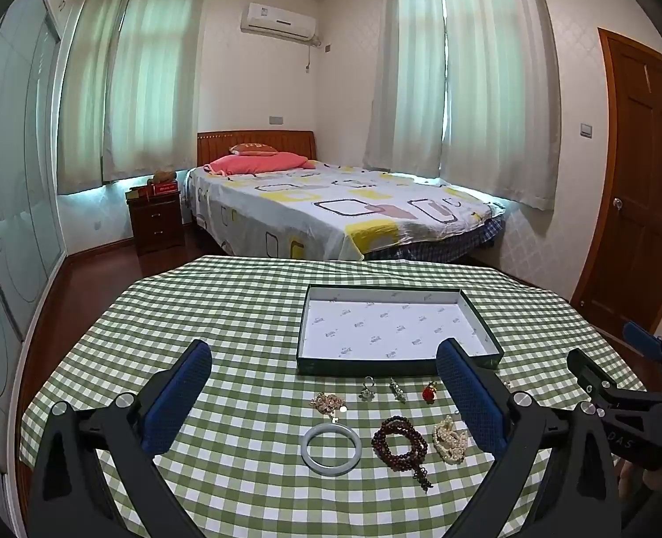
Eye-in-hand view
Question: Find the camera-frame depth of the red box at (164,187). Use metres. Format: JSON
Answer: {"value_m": 1.814}

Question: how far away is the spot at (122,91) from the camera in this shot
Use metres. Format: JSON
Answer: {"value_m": 1.353}

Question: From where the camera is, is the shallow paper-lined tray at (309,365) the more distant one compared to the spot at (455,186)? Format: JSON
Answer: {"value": false}

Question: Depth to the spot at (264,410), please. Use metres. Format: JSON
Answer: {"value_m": 0.305}

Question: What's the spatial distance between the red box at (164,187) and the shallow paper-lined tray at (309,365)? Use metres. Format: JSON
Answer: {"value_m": 2.099}

